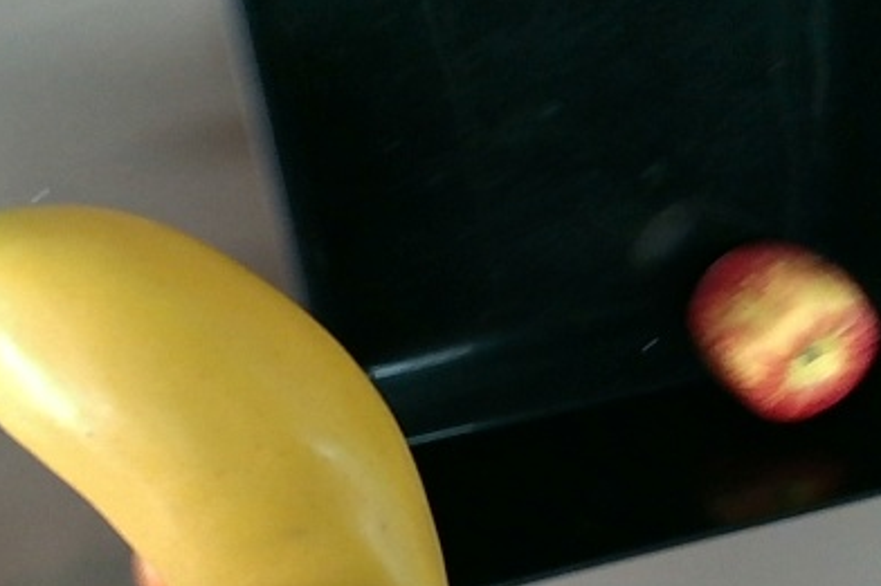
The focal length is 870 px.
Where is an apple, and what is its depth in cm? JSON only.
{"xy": [785, 328], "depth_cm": 35.9}
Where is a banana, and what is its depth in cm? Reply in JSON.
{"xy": [160, 378], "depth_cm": 10.1}
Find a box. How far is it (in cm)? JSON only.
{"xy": [540, 97], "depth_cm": 35.5}
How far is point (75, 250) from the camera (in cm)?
10.5
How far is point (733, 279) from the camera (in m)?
0.378
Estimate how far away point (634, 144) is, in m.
0.373
